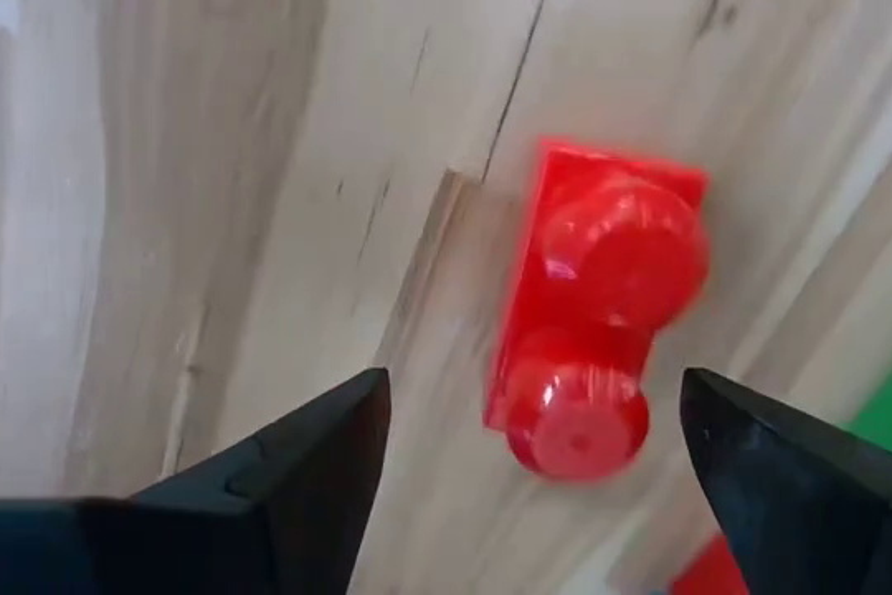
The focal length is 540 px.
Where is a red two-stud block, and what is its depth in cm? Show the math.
Position in the image: (597, 314)
Endpoints: (564, 481), (635, 157)
Size in pixels = sqrt((635 - 564)**2 + (481 - 157)**2) = 332 px
Physical size ~ 6.3 cm
Depth = focal length * physical size / size in pixels = 540 * 6.3 / 332 = 10.2 cm
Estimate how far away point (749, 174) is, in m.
0.12
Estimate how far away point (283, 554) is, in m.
0.06
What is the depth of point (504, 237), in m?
0.12
